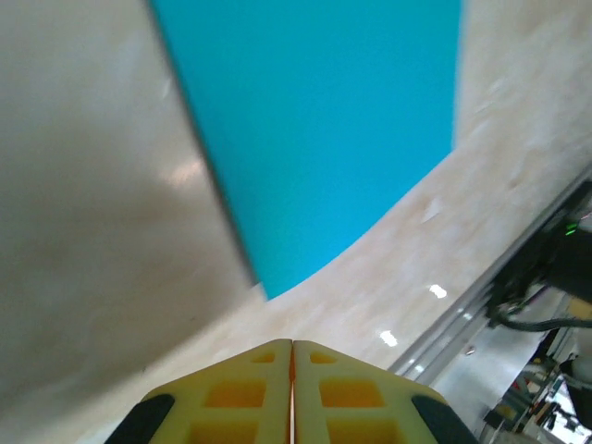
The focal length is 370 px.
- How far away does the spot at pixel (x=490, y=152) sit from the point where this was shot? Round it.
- ~18 centimetres
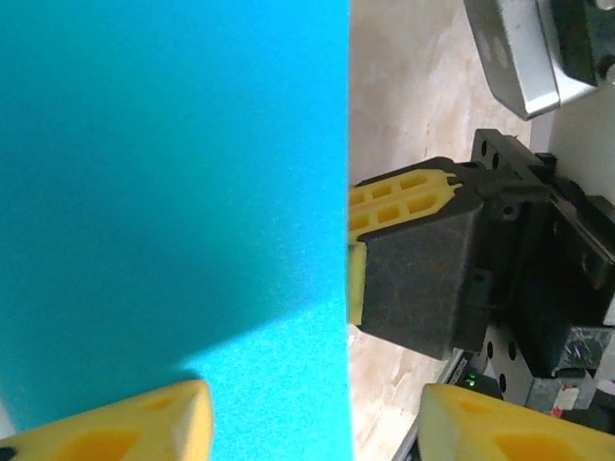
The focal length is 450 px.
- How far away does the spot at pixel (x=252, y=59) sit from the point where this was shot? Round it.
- ~8 centimetres
